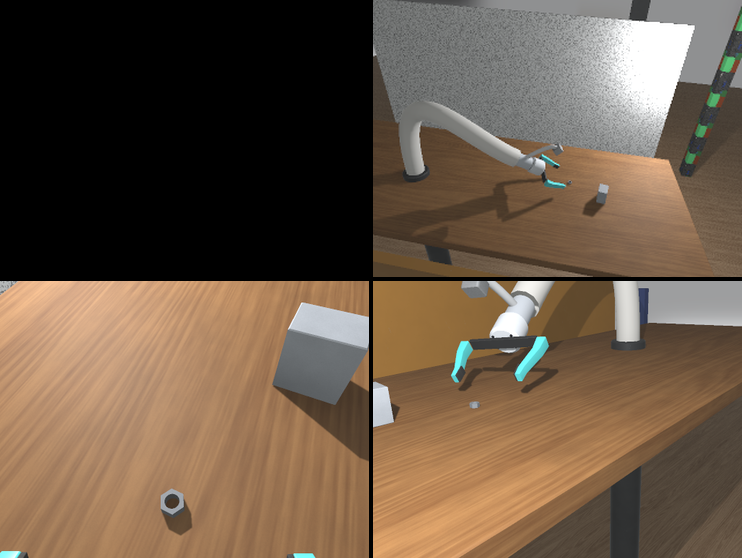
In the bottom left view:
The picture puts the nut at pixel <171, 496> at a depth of 16.1 cm.
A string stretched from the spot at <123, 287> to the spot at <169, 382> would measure 15.2 cm.
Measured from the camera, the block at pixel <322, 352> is 17.0 cm away.
